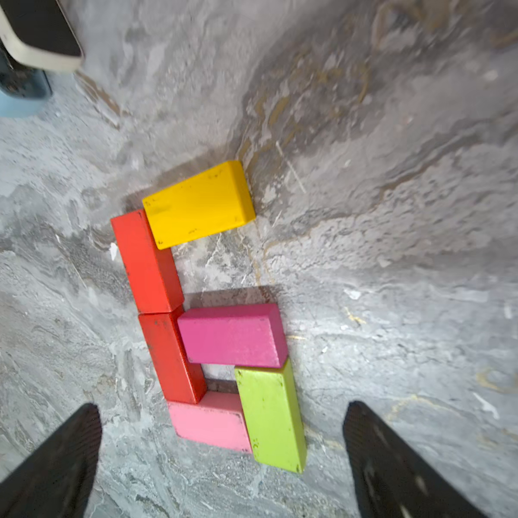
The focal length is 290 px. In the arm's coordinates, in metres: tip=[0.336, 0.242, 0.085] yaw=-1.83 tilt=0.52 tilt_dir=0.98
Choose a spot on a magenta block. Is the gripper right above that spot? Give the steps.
Magenta block: pixel (234, 335)
Spot straight below the gripper: (292, 317)
Offset right in the picture ≈ -0.027 m
Offset up in the picture ≈ -0.010 m
Picture right, in the arm's axes = (cos(yaw), sin(yaw)) = (cos(-1.83), sin(-1.83)) = (-0.256, -0.967)
Picture up, in the arm's axes = (-sin(yaw), cos(yaw)) = (0.967, -0.256)
Move = offset right * picture right + offset up * picture up = -0.027 * (-0.256, -0.967) + (-0.010) * (0.967, -0.256) = (-0.003, 0.029) m
Target = tip + move = (0.336, 0.242) + (-0.003, 0.029) = (0.333, 0.271) m
Distance to move = sqrt((-0.003)^2 + 0.029^2) = 0.029 m
Lined up (within 0.02 m)? 0.029 >= 0.02, so no
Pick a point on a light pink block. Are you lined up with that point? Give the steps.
Light pink block: pixel (211, 421)
Spot straight below the gripper: (292, 317)
Offset right in the picture ≈ -0.043 m
Offset up in the picture ≈ -0.076 m
Picture right, in the arm's axes = (cos(yaw), sin(yaw)) = (cos(-1.83), sin(-1.83)) = (-0.256, -0.967)
Picture up, in the arm's axes = (-sin(yaw), cos(yaw)) = (0.967, -0.256)
Move = offset right * picture right + offset up * picture up = -0.043 * (-0.256, -0.967) + (-0.076) * (0.967, -0.256) = (-0.062, 0.061) m
Target = tip + move = (0.336, 0.242) + (-0.062, 0.061) = (0.274, 0.303) m
Distance to move = sqrt((-0.062)^2 + 0.061^2) = 0.087 m
Lined up (within 0.02 m)? 0.087 >= 0.02, so no
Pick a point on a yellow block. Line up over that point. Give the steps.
Yellow block: pixel (205, 206)
Spot straight below the gripper: (292, 317)
Offset right in the picture ≈ -0.043 m
Offset up in the picture ≈ 0.055 m
Picture right, in the arm's axes = (cos(yaw), sin(yaw)) = (cos(-1.83), sin(-1.83)) = (-0.256, -0.967)
Picture up, in the arm's axes = (-sin(yaw), cos(yaw)) = (0.967, -0.256)
Move = offset right * picture right + offset up * picture up = -0.043 * (-0.256, -0.967) + 0.055 * (0.967, -0.256) = (0.064, 0.028) m
Target = tip + move = (0.336, 0.242) + (0.064, 0.028) = (0.400, 0.270) m
Distance to move = sqrt(0.064^2 + 0.028^2) = 0.070 m
Lined up before moving (within 0.02 m)? 0.070 >= 0.02, so no
